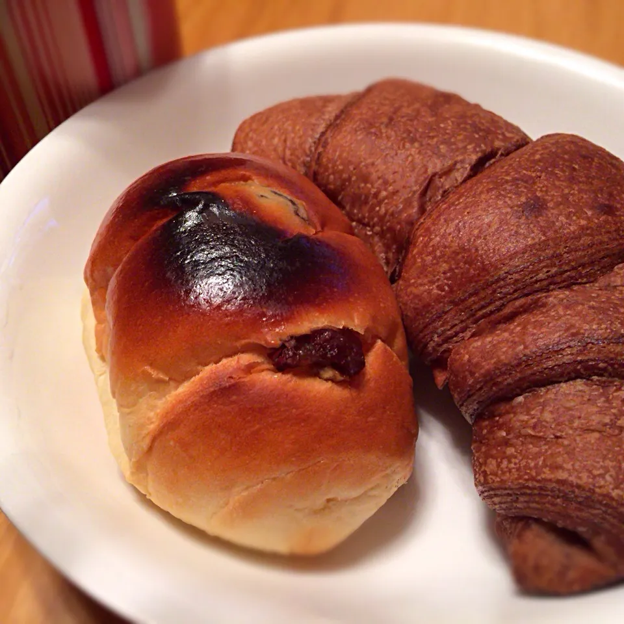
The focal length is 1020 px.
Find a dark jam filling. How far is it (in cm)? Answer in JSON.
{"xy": [322, 351], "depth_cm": 23.7}
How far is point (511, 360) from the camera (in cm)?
24.9
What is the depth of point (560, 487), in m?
0.235
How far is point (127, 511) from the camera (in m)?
0.247
